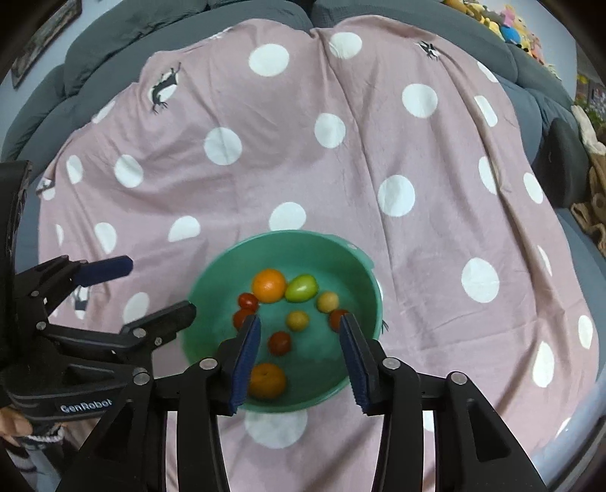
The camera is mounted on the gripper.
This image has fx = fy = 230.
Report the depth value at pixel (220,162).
about 0.371 m
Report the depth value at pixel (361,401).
about 0.068 m
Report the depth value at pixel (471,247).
about 0.288 m
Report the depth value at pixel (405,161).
about 0.337 m
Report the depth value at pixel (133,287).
about 0.372 m
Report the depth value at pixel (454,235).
about 0.303 m
